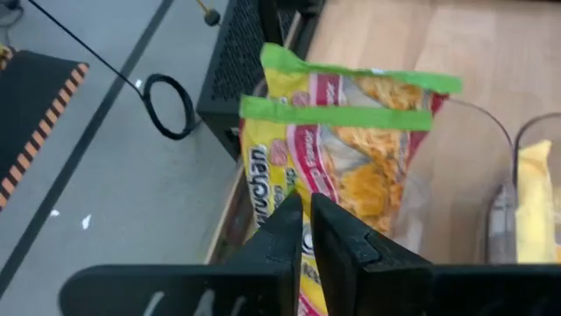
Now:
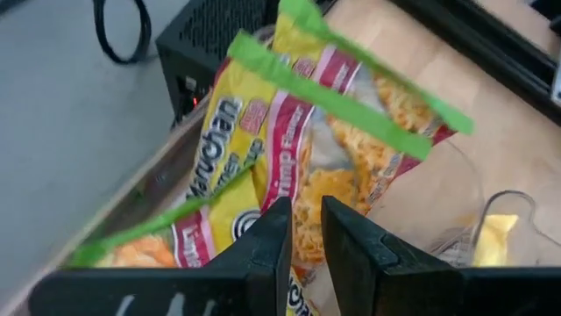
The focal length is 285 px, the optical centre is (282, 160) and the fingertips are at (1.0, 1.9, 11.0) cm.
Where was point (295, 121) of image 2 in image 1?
[310, 143]
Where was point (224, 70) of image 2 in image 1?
[243, 129]
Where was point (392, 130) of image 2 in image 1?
[392, 116]
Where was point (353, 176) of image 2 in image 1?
[375, 167]
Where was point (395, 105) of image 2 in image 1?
[386, 95]
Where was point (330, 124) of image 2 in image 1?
[337, 134]
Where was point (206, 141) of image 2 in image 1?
[253, 185]
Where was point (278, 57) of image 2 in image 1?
[277, 101]
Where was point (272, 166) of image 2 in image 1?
[309, 184]
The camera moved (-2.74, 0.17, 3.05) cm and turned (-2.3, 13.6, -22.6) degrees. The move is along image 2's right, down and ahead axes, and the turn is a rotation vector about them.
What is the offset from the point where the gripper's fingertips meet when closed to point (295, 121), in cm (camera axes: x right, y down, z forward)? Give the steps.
In image 1: (310, 143)
Lens distortion: small
Corrected for the turn = (310, 143) rotated by (2.3, -13.6, 22.6) degrees = (250, 131)
Parallax in x = 250 - 295 = -45 px
Pixels from centre = 250 - 282 = -32 px
Depth = (focal length * move right - pixels from centre * move ahead) / parallax = (285 * (-2.74) - (-32) * 3.05) / (-45) = (-780.9 - (-97.6)) / (-45) = -683.3 / (-45) = 15.2 cm
Right of the camera = (x - centre x) * depth / focal length = (295 - 282) * 15.2 / 285 = 0.7 cm
Down from the camera = (y - centre y) * depth / focal length = (121 - 160) * 15.2 / 285 = -2.1 cm
Offset = (right, down, depth) - fingertips = (0.7, -2.1, 15.2) - (1.0, 1.9, 11.0) = (-0.3, -4.0, 4.2) cm
Between the fingers? no
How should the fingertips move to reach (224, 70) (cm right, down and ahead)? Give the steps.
In image 1: (243, 129)
Lens distortion: small
Corrected for the turn = (243, 129) rotated by (2.3, -13.6, 22.6) degrees = (190, 88)
Parallax in x = 190 - 224 = -34 px
Pixels from centre = 190 - 282 = -92 px
Depth = (focal length * move right - pixels from centre * move ahead) / parallax = (285 * (-2.74) - (-92) * 3.05) / (-34) = (-780.9 - (-280.6)) / (-34) = -500.3 / (-34) = 14.7 cm
Right of the camera = (x - centre x) * depth / focal length = (224 - 282) * 14.7 / 285 = -3.0 cm
Down from the camera = (y - centre y) * depth / focal length = (70 - 160) * 14.7 / 285 = -4.6 cm
Offset = (right, down, depth) - fingertips = (-3.0, -4.6, 14.7) - (1.0, 1.9, 11.0) = (-4.0, -6.5, 3.7) cm
Between the fingers? no
